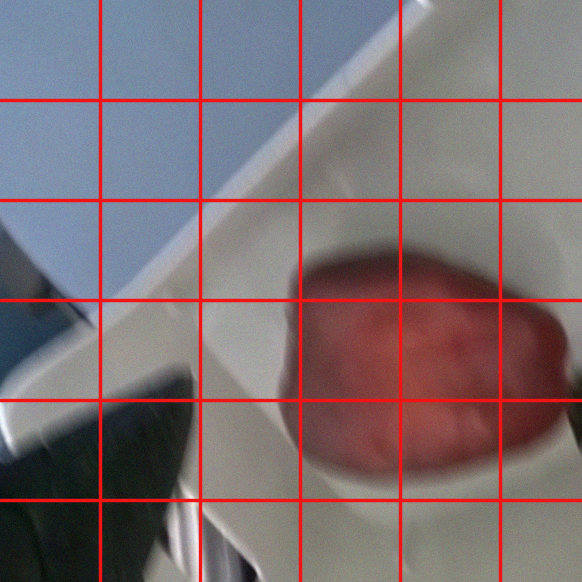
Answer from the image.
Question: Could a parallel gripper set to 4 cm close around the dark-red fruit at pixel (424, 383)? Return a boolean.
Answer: False

